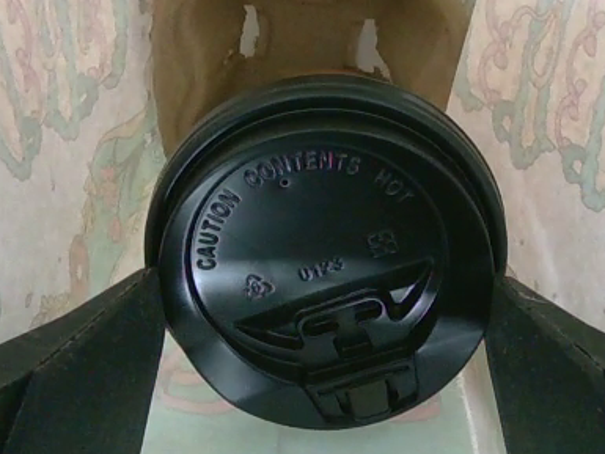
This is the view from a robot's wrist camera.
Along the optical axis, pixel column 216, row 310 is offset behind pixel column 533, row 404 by 3.4 centimeters.
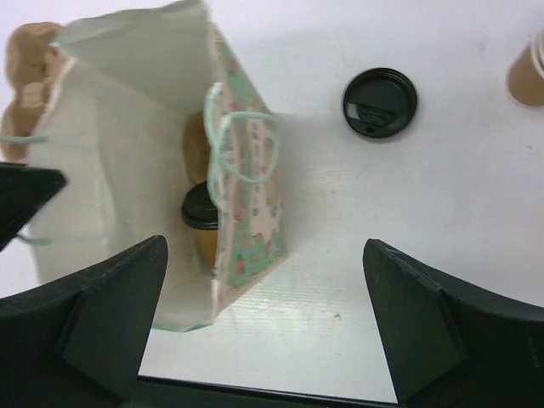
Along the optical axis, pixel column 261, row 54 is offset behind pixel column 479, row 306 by 40.3 centimeters.
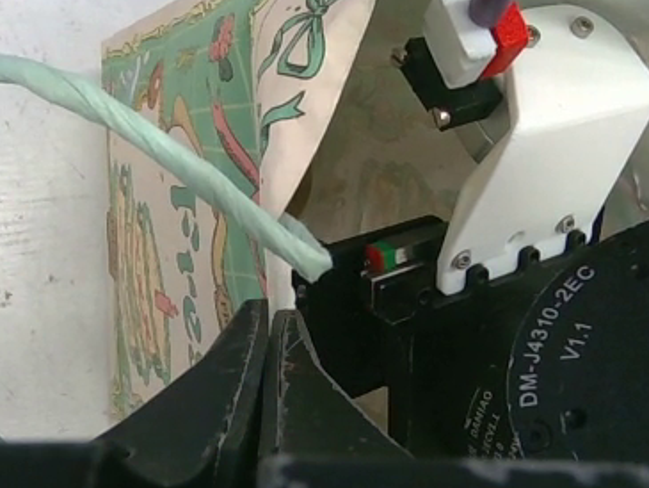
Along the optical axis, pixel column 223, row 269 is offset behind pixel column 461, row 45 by 3.5 centimeters.
